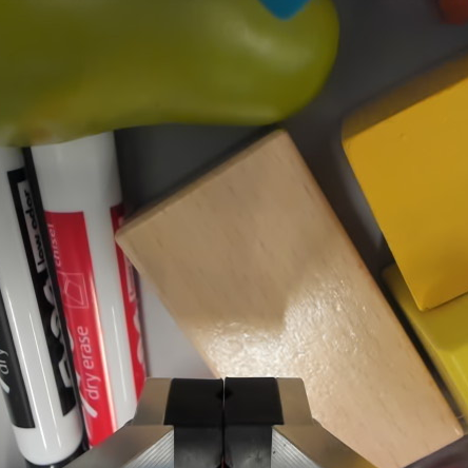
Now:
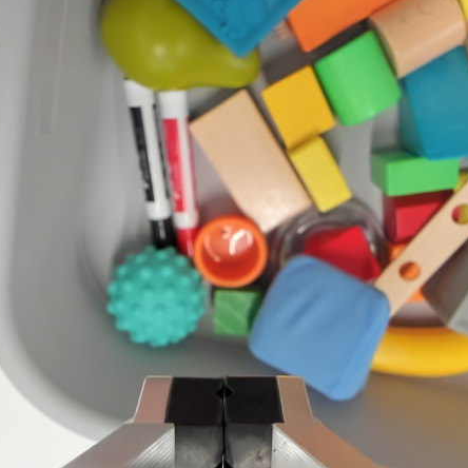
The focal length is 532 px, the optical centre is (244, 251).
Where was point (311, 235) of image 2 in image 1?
out of view
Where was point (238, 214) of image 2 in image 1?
hidden
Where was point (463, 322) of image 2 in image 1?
out of view
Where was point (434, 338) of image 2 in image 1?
out of view
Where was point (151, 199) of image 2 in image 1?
[24, 422]
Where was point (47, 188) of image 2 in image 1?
out of view
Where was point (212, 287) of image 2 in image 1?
out of view
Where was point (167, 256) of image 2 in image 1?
out of view
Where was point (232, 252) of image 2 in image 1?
out of view
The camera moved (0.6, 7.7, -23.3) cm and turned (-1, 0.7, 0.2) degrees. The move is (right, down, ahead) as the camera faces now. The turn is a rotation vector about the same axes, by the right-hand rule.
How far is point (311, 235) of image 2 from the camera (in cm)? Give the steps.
Match in image 1: out of view, so can't triangulate
Depth by eye: about 38.1 cm
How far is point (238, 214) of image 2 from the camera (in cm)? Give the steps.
Match in image 1: hidden, so can't triangulate
Depth by eye: about 38.3 cm
